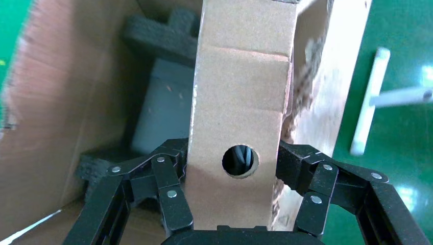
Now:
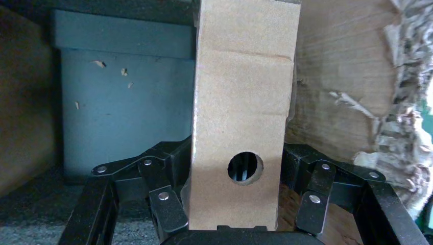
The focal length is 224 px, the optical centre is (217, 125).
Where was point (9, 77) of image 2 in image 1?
[123, 87]
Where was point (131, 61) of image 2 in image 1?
[187, 91]
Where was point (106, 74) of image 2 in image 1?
[170, 95]
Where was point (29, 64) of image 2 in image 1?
[133, 82]
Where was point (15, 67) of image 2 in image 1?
[127, 82]
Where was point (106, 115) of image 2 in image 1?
[164, 119]
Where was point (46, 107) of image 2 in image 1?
[131, 107]
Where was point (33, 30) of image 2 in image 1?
[140, 64]
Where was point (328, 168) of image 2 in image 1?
on the gripper
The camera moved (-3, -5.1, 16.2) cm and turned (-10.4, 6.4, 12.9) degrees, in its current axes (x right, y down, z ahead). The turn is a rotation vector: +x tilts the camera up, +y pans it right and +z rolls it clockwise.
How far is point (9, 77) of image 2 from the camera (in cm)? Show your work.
Same point in image 1: (123, 87)
Lens distortion: small
With the camera's turn undone = (123, 87) rotated by (10.4, -6.4, -12.9) degrees = (76, 68)
Shift in x = 76 − 9 = 67 px
Pixels from centre = 76 − 217 = -141 px
Depth = (focal length × move right − pixels from centre × move ahead) ÷ shift = (224 × (-3) − (-141) × 16.2) ÷ 67 = (-672 − (-2284.2)) ÷ 67 = 1612.2 ÷ 67 = 24.1 cm
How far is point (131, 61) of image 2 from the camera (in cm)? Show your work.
Same point in image 1: (187, 91)
Lens distortion: small
With the camera's turn undone = (187, 91) rotated by (10.4, -6.4, -12.9) degrees = (147, 58)
Shift in x = 147 − 131 = 16 px
Pixels from centre = 147 − 217 = -70 px
Depth = (focal length × move right − pixels from centre × move ahead) ÷ shift = (224 × (-3) − (-70) × 16.2) ÷ 16 = (-672 − (-1134)) ÷ 16 = 462 ÷ 16 = 28.9 cm
